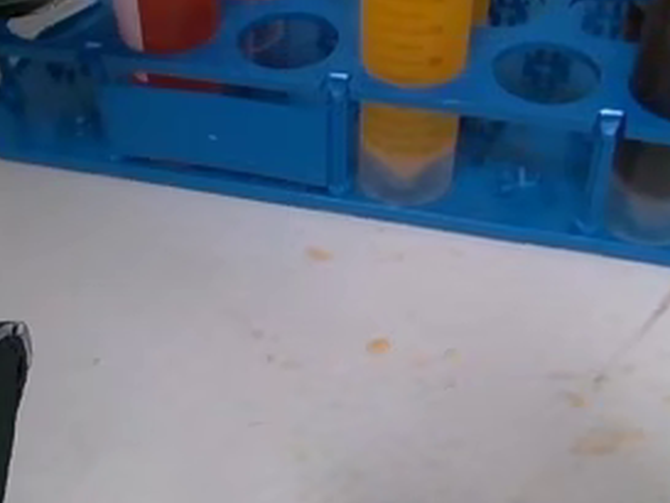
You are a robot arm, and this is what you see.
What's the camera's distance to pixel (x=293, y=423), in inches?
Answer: 9.3 in
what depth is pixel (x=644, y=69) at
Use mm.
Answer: 246 mm
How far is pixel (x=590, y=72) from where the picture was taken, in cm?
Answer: 26.3 cm
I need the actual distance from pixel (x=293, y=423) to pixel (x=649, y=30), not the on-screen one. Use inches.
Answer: 5.0 in
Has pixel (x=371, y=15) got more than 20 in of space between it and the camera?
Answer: Nope
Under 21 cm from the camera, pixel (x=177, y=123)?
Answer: Nope
